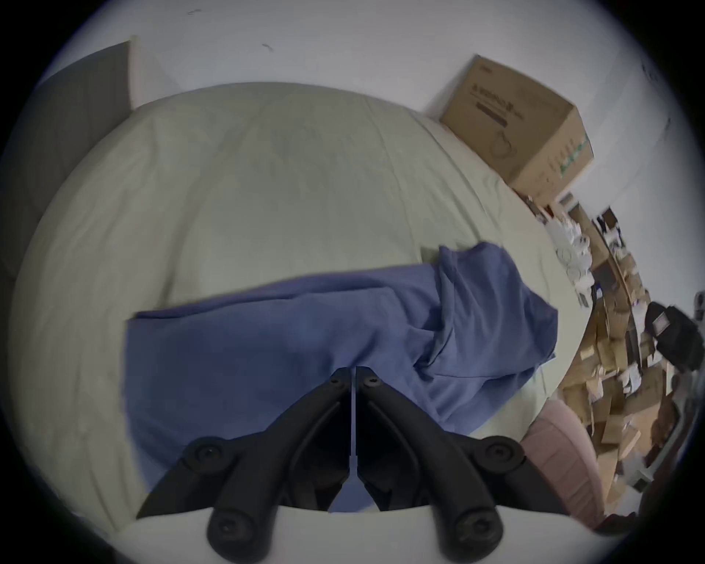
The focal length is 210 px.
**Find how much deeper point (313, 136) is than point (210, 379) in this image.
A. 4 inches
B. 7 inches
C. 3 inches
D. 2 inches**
B

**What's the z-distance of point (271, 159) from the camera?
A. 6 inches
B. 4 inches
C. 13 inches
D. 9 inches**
D

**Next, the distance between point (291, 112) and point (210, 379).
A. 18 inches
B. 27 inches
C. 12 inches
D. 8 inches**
A

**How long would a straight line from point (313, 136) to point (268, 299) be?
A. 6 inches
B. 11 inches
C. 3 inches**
B

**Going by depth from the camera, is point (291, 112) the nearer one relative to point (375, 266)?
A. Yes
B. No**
B

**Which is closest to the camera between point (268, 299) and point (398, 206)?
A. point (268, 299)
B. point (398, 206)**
A

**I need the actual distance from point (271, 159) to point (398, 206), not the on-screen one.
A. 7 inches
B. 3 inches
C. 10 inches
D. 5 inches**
A

